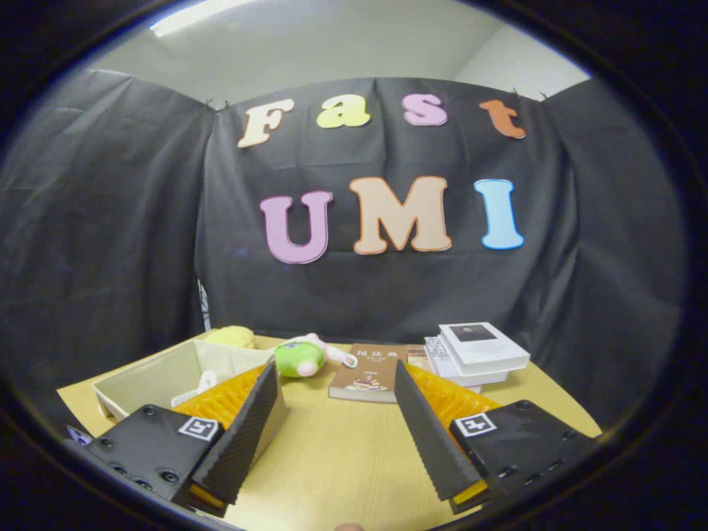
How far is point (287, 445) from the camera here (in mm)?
285

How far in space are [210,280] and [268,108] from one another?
1.060m

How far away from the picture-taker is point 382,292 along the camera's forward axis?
0.901 metres

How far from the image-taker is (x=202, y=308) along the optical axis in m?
1.013

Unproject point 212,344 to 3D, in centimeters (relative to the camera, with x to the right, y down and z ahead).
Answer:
(-26.9, 17.0, 38.1)

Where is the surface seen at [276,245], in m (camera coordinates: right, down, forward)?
(-0.318, -0.095, 0.964)

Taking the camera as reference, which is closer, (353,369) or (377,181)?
(353,369)

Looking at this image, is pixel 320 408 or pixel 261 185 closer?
pixel 320 408

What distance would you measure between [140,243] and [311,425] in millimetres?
919

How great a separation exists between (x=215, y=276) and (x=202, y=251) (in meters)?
0.159

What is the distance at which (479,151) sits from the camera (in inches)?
31.48

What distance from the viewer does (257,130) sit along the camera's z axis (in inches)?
37.81

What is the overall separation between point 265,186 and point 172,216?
45.5 centimetres

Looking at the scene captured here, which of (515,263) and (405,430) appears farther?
(515,263)

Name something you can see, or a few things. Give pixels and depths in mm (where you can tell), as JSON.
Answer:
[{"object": "brown book", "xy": [370, 372], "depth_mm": 518}, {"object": "wooden table", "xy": [334, 457]}, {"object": "open beige fabric box", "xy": [157, 380], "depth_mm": 265}, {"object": "green plush toy", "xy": [302, 357], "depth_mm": 503}]

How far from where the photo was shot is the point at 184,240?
2.985 feet

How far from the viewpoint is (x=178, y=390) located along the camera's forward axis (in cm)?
30.9

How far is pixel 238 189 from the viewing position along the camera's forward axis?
97.0cm
